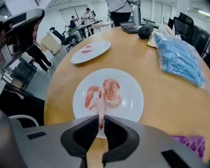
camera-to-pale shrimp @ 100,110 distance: 5.0 inches
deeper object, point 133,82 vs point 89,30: Point 89,30
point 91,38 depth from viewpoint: 13.7 inches
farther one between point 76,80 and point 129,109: Point 76,80
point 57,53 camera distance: 96.3 inches
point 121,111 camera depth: 4.2 inches
